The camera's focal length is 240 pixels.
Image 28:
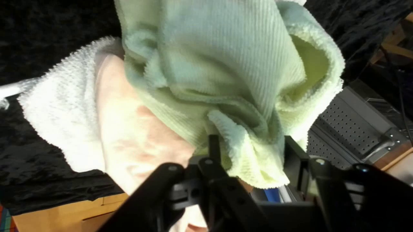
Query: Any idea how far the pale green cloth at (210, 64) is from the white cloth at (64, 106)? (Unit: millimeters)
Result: The vector from the pale green cloth at (210, 64) to the white cloth at (64, 106) has a length of 164 mm.
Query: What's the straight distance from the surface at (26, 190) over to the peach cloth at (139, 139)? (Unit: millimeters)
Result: The segment joining the surface at (26, 190) and the peach cloth at (139, 139) has a length of 285 mm.
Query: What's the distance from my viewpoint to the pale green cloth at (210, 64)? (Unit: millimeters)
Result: The z-distance from the camera to the pale green cloth at (210, 64) is 154 mm.
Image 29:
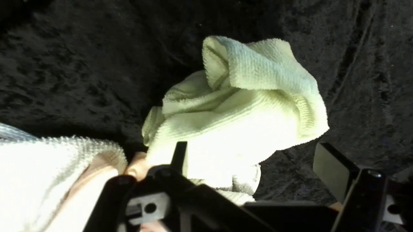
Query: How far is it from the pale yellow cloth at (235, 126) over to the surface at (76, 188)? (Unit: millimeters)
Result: Going straight from the pale yellow cloth at (235, 126) to the surface at (76, 188) covers 147 mm.
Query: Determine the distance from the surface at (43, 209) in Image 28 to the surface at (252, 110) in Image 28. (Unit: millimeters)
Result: The surface at (43, 209) in Image 28 and the surface at (252, 110) in Image 28 are 446 mm apart.
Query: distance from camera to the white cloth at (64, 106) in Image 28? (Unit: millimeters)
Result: The white cloth at (64, 106) in Image 28 appears at a camera distance of 232 mm.
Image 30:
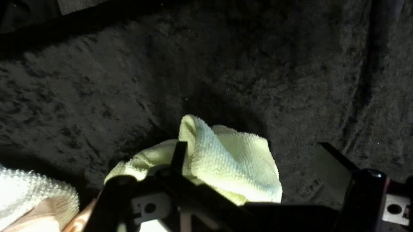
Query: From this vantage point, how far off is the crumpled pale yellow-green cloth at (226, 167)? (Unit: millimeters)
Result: The crumpled pale yellow-green cloth at (226, 167) lies at roughly 169 mm from the camera.
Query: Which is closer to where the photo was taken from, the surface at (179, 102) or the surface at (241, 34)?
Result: Of the surface at (179, 102) and the surface at (241, 34), the lower depth value goes to the surface at (241, 34).
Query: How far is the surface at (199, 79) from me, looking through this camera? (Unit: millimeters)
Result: The picture puts the surface at (199, 79) at a depth of 207 mm.
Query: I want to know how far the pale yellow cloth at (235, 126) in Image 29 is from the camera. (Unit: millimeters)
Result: The camera sees the pale yellow cloth at (235, 126) in Image 29 at a depth of 177 mm.
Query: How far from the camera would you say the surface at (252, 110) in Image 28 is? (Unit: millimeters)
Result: The distance from the camera to the surface at (252, 110) in Image 28 comes out to 156 mm.
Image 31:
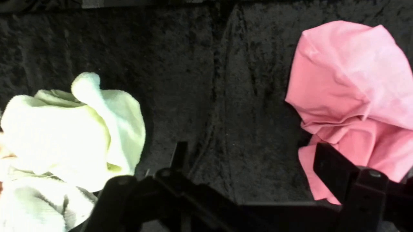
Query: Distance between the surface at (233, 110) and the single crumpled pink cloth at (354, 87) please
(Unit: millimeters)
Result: From the surface at (233, 110) to the single crumpled pink cloth at (354, 87) it is 151 mm.
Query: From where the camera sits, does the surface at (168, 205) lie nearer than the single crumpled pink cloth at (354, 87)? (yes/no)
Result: yes
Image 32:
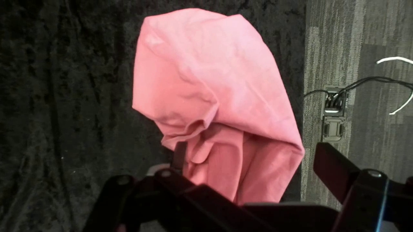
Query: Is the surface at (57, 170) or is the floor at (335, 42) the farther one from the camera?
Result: Checking the surface at (57, 170) against the floor at (335, 42), the farther from the camera turns out to be the floor at (335, 42).
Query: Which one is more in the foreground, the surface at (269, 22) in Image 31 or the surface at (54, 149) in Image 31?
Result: Depth-wise, of the surface at (269, 22) in Image 31 and the surface at (54, 149) in Image 31, the nearer is the surface at (54, 149) in Image 31.
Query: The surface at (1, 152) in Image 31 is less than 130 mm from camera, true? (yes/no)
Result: no
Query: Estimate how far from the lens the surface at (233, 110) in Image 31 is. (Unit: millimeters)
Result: The picture puts the surface at (233, 110) in Image 31 at a depth of 342 mm.
